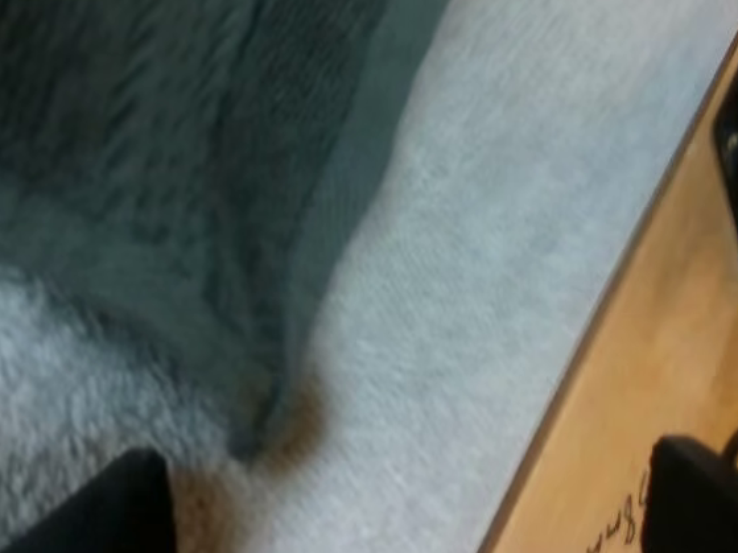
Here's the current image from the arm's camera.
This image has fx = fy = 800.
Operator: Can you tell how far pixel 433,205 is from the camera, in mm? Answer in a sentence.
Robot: The z-distance from the camera to pixel 433,205 is 183 mm.
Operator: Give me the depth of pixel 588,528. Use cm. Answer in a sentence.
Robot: The distance between the lens and pixel 588,528 is 25.2 cm.
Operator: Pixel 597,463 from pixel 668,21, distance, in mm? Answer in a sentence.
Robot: A string stretched from pixel 597,463 to pixel 668,21 would measure 154 mm.
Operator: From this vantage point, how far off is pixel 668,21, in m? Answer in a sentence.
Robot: Pixel 668,21 is at a depth of 0.283 m.
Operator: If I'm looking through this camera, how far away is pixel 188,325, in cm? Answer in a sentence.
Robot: Pixel 188,325 lies at roughly 13.1 cm from the camera.
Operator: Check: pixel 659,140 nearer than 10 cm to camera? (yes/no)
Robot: no
